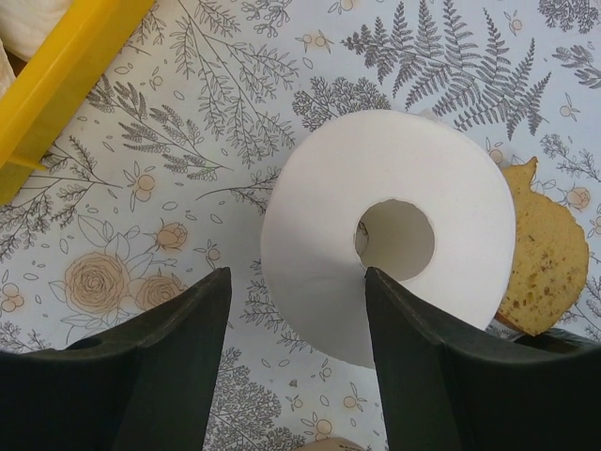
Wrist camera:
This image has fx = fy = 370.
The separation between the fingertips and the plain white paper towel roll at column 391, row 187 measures 2.1 inches.
